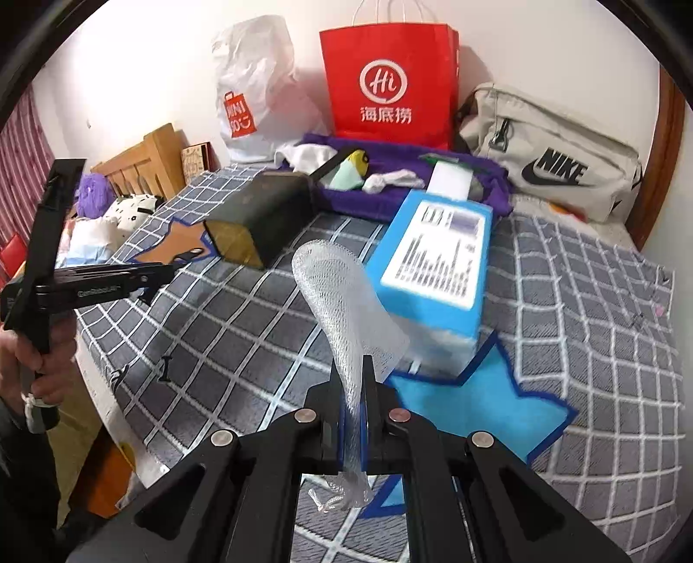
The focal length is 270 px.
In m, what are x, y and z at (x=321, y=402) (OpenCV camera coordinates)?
(-0.010, 0.036, 0.084)

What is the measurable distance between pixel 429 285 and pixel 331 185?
0.25 meters

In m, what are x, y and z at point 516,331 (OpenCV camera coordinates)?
(0.145, 0.033, 0.202)

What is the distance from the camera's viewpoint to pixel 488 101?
0.31 meters

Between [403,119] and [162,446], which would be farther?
[403,119]

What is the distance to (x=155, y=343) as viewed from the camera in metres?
0.22

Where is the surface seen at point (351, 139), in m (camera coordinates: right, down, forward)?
(-0.001, -0.297, 0.447)

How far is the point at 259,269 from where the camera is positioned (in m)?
0.28

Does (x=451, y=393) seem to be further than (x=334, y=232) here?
No

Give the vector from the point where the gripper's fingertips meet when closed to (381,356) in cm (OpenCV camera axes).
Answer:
(1.4, -0.5, 0.4)

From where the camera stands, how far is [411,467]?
0.06 metres

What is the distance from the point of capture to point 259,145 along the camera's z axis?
457mm

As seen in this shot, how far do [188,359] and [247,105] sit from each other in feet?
1.47

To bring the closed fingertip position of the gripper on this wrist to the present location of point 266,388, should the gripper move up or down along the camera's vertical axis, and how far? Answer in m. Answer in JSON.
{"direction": "down", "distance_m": 0.036}

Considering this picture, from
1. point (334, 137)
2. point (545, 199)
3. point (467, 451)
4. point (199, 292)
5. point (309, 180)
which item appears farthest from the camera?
point (334, 137)

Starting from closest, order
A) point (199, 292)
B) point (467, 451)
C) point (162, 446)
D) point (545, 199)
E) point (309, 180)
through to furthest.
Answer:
point (467, 451) < point (162, 446) < point (199, 292) < point (309, 180) < point (545, 199)

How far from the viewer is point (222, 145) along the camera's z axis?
2.357 feet

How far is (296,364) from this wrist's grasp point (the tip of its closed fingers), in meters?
0.09

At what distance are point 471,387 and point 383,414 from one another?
130 mm

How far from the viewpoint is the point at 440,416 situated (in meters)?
0.16

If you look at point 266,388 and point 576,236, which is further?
point 576,236

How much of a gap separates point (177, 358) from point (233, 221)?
146mm

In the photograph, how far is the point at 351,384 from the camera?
0.10 m

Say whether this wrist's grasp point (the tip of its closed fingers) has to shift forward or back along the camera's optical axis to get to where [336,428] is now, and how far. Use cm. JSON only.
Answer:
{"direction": "back", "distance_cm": 5.7}

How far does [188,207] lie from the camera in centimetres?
41.9

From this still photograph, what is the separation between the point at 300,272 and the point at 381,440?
0.259 ft

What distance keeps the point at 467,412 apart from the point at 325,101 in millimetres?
642
